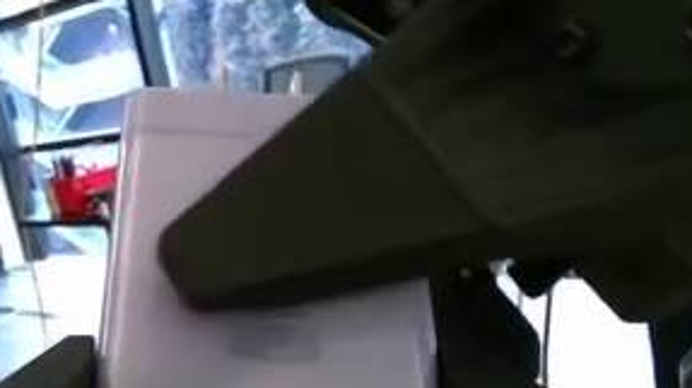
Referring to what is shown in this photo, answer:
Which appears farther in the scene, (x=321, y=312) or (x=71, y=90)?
(x=71, y=90)

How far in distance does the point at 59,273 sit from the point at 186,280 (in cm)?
488.5

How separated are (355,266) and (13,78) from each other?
16.706 feet

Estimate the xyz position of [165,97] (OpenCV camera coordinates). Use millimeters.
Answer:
(-28, -15, 119)

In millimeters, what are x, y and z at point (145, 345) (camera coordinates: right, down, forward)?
(-25, 19, 96)

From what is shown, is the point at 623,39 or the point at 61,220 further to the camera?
the point at 61,220

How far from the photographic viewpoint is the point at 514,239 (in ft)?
0.341

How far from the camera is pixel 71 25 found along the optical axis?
14.250ft

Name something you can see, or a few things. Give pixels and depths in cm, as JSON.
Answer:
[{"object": "block", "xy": [251, 384], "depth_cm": 9.6}]

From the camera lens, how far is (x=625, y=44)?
0.112 metres

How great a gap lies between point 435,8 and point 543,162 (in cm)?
2.6

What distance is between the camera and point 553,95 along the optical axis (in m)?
0.111

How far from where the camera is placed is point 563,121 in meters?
0.110

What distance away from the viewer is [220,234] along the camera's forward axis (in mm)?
99

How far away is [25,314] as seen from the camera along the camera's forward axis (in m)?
4.013

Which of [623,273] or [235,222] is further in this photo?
[623,273]

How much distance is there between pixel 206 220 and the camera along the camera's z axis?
0.100 m
